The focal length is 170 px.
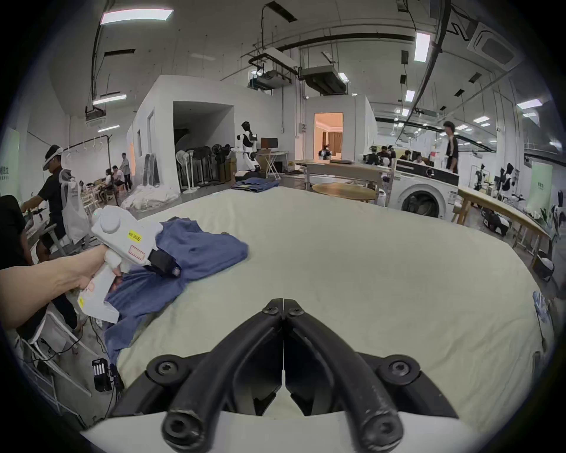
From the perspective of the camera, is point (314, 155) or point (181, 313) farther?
point (314, 155)

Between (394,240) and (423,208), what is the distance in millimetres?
959

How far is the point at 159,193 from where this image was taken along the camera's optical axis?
281.1 cm

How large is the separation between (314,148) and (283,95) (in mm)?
2370

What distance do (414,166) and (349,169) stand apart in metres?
0.548

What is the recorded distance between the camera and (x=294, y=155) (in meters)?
5.793

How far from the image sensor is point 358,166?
4.280 ft

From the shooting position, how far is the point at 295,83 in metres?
4.592

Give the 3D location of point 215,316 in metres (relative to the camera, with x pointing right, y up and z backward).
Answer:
(-0.118, -0.157, -0.250)

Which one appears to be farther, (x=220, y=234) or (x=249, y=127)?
(x=249, y=127)

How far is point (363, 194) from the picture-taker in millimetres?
1604

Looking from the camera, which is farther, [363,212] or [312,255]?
[363,212]

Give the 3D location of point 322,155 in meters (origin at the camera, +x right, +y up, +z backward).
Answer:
(0.836, 1.484, -3.244)

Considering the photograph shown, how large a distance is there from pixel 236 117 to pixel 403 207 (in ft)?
16.249

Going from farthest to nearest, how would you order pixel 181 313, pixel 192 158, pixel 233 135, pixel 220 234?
pixel 233 135, pixel 192 158, pixel 220 234, pixel 181 313

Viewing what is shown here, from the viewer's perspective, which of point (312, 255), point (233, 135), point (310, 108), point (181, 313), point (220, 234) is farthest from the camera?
point (310, 108)

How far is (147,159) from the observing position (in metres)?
2.914

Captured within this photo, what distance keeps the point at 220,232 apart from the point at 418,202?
1.408m

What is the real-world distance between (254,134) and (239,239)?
380.8cm

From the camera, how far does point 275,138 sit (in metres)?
5.322

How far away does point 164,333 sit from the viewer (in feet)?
0.657

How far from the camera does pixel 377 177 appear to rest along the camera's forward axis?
123.9 centimetres

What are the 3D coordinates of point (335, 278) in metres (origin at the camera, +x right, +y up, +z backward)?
(0.116, -0.114, -0.345)
